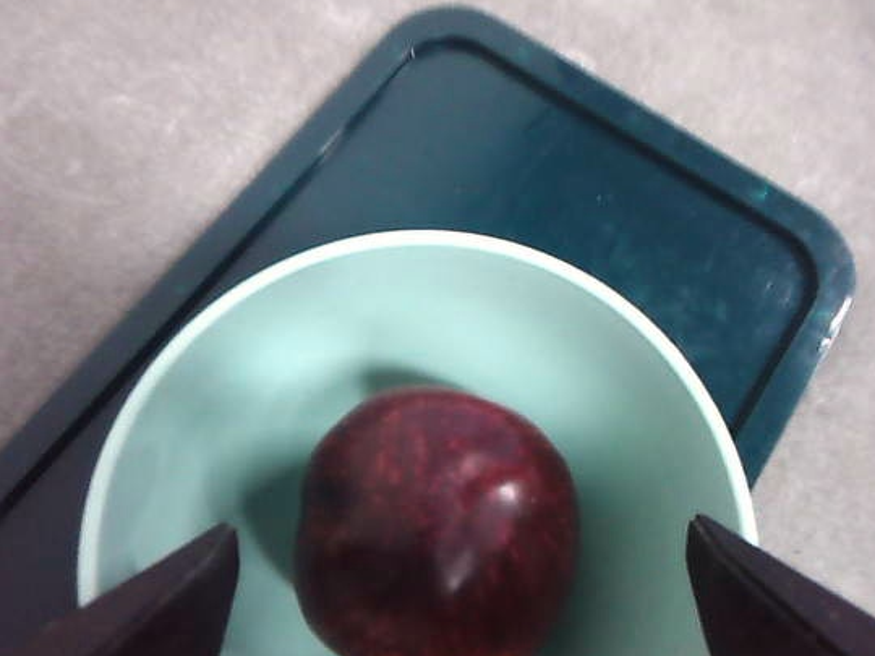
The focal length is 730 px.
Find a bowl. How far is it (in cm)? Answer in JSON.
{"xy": [362, 315], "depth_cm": 17.3}
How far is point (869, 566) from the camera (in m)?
0.20
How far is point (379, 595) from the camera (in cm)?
13.8
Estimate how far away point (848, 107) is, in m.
0.25
